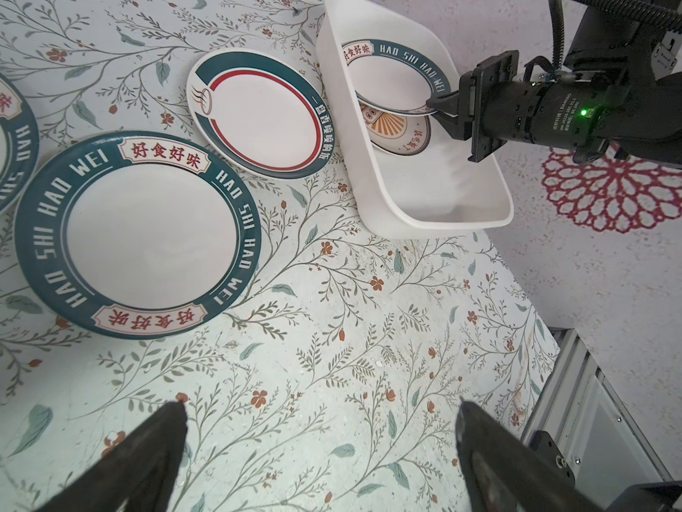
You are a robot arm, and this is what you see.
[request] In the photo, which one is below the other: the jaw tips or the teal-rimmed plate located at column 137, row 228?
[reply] the jaw tips
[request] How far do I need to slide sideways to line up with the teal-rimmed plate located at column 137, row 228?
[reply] left by 6 inches
